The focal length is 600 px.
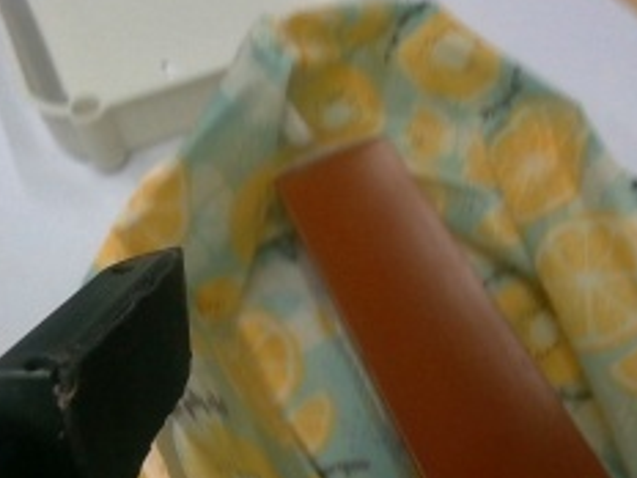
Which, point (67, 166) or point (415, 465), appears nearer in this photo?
point (415, 465)

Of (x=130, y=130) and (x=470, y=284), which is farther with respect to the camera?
(x=130, y=130)

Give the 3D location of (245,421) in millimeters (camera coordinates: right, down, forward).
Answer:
(-22, 57, 186)

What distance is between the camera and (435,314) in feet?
0.633

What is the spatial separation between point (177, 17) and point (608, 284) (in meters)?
0.295

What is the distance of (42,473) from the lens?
6.6 cm

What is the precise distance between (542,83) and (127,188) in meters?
0.195

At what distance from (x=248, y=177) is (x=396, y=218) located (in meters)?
0.056

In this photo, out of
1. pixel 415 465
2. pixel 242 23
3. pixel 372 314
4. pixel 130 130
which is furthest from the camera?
pixel 242 23

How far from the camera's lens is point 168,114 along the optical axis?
0.978 feet

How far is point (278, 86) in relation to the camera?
21.7 centimetres

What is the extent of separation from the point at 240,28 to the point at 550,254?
0.239 m

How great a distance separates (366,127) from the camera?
0.909ft

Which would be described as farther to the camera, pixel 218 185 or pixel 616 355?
pixel 218 185

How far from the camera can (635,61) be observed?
35.8cm

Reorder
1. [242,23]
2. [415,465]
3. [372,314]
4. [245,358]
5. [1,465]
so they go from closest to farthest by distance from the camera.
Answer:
[1,465] < [415,465] < [372,314] < [245,358] < [242,23]

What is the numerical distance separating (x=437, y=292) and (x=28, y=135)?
0.767ft

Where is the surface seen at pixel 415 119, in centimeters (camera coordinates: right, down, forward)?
(4.5, -5.5, 27.4)

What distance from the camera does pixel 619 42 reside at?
369 mm

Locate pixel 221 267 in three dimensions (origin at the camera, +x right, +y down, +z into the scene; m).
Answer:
(-0.036, 0.011, 0.229)

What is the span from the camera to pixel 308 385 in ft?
0.778

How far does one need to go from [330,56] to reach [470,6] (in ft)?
0.574

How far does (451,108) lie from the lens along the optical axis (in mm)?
267
